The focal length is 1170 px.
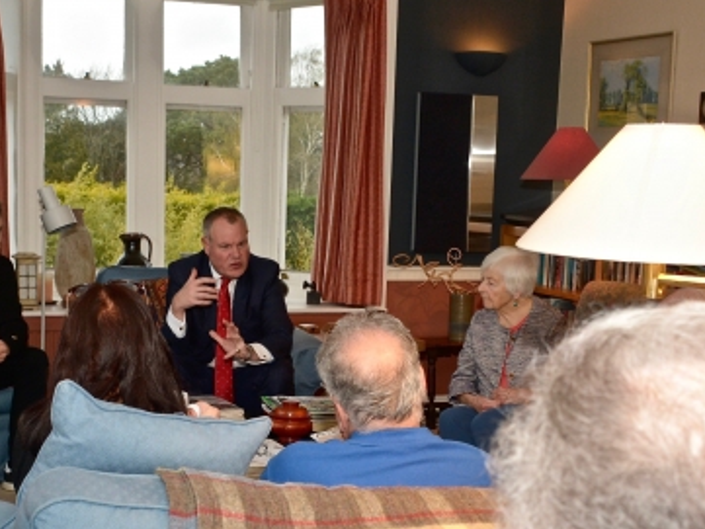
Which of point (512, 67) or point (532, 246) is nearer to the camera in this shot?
point (532, 246)

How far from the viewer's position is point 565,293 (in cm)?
666

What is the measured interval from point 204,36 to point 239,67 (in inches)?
11.4

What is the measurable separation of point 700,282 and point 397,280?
16.7 ft

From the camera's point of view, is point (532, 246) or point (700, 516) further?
point (532, 246)

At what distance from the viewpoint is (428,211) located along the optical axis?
7.02 metres

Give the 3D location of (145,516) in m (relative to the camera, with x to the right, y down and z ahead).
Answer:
(-0.36, 0.44, 2.01)

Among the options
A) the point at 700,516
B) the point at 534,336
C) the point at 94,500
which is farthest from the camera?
the point at 534,336

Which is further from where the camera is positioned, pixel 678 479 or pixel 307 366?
pixel 307 366

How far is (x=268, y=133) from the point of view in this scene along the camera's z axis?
7.56 meters

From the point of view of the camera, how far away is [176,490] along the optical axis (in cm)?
199

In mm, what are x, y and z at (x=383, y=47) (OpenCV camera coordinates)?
(178, -1242, 6863)

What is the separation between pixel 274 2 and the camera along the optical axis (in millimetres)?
7483

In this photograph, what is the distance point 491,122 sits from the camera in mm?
7108

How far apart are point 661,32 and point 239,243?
9.65 ft

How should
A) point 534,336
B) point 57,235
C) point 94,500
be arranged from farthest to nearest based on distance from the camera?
point 57,235 > point 534,336 > point 94,500

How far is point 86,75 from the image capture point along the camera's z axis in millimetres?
7169

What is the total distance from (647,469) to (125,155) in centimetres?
673

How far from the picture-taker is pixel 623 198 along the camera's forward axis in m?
2.06

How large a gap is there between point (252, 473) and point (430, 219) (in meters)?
3.81

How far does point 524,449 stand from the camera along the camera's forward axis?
90cm

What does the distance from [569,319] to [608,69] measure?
248 centimetres

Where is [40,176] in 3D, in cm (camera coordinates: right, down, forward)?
(-186, -52, 700)
